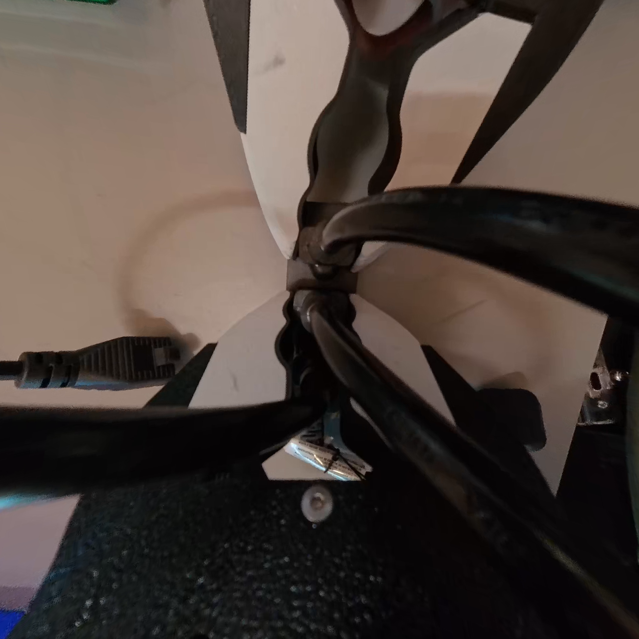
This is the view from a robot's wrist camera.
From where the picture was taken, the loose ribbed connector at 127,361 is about 146 mm away.
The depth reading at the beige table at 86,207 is 159 mm.
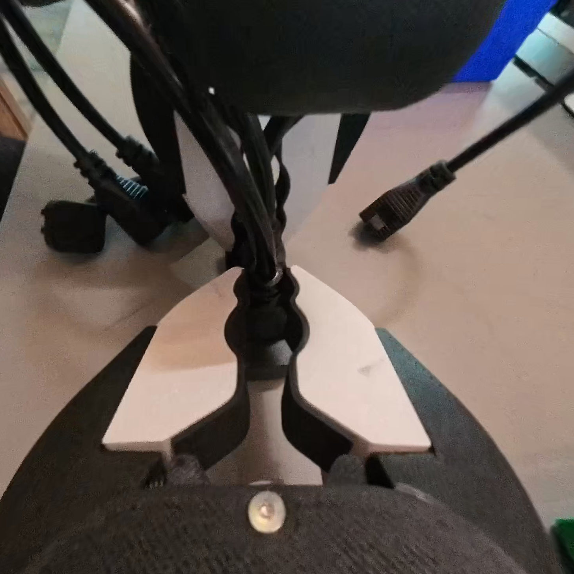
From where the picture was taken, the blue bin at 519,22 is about 358 mm away.
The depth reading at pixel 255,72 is 45 mm.
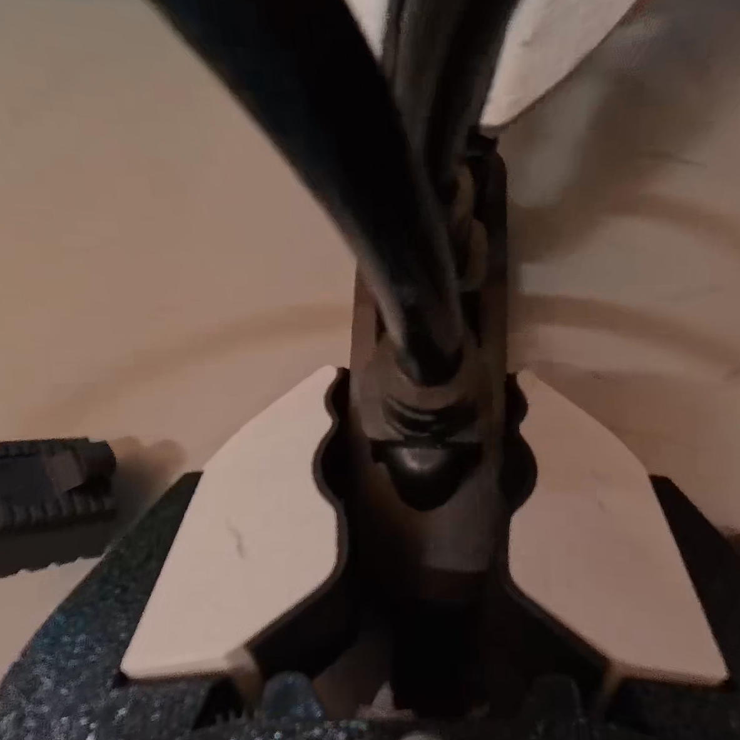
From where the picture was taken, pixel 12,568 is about 125 mm away.
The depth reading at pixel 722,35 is 173 mm.
